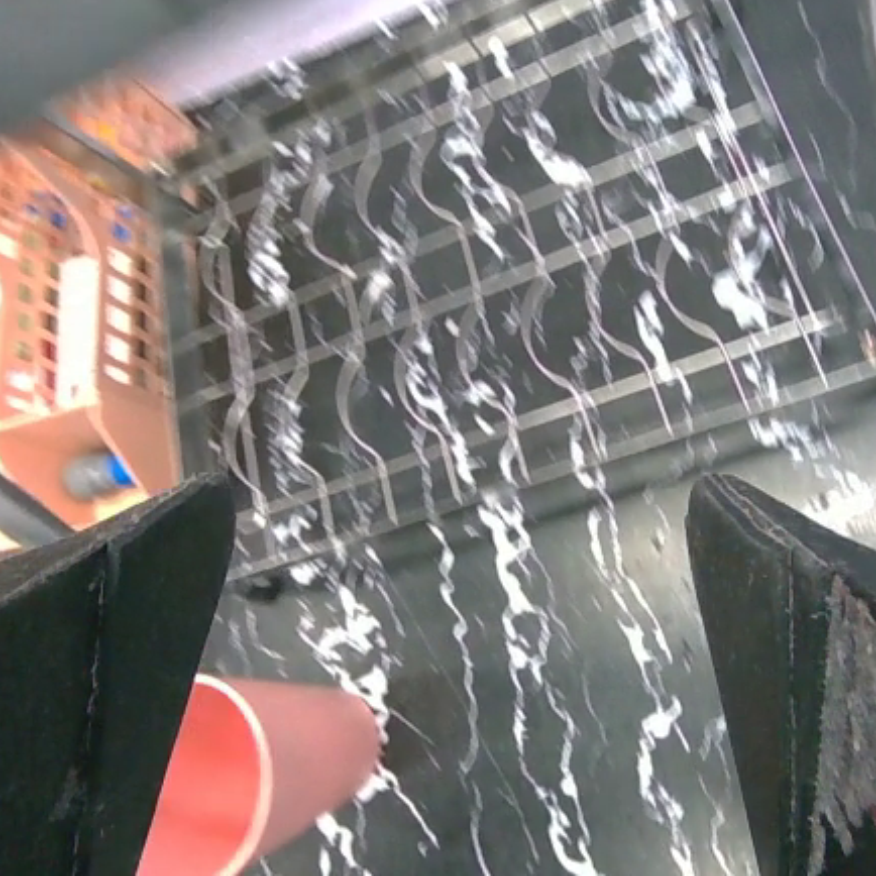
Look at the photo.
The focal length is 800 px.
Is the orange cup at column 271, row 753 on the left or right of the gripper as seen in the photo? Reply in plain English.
For alignment with the orange cup at column 271, row 753, the direction of travel is left.
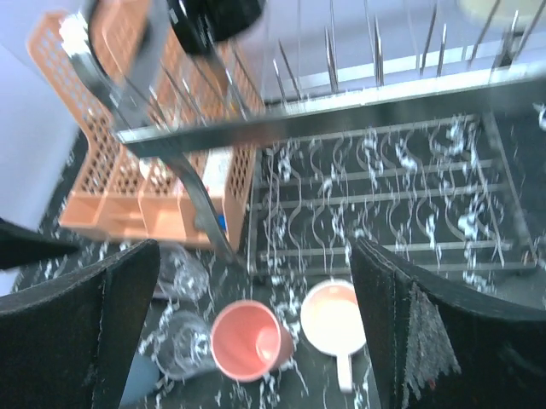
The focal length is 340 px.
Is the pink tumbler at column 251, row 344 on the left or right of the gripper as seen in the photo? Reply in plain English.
For alignment with the pink tumbler at column 251, row 344, the direction of travel is left.
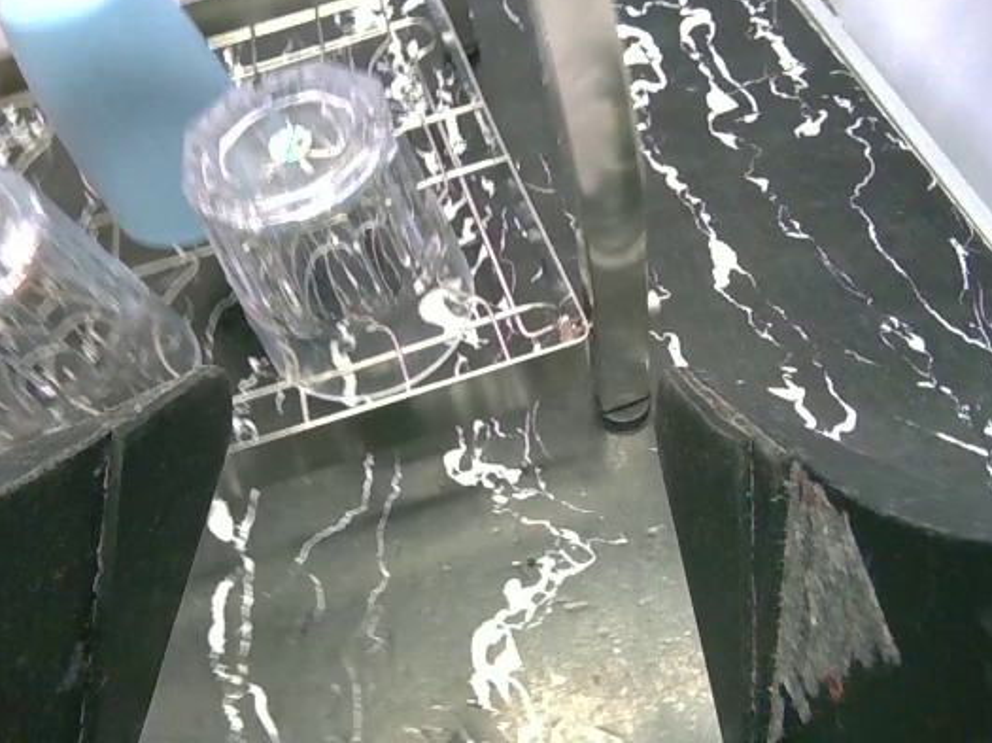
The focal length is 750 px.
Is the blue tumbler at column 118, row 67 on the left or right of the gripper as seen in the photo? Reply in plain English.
For alignment with the blue tumbler at column 118, row 67, the direction of travel is left.
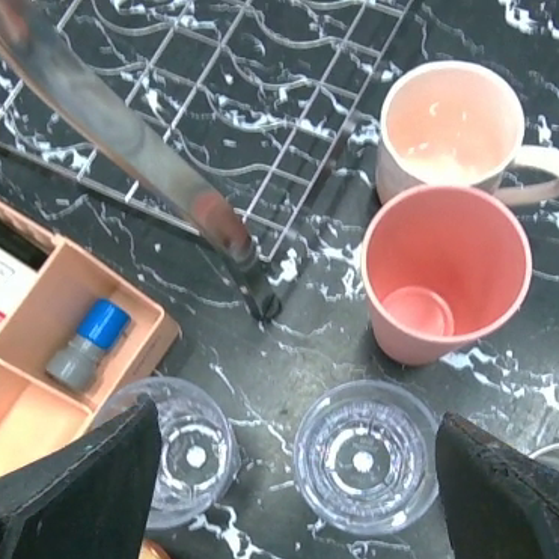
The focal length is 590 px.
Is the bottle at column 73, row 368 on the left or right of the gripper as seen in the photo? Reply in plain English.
For alignment with the bottle at column 73, row 368, the direction of travel is left.
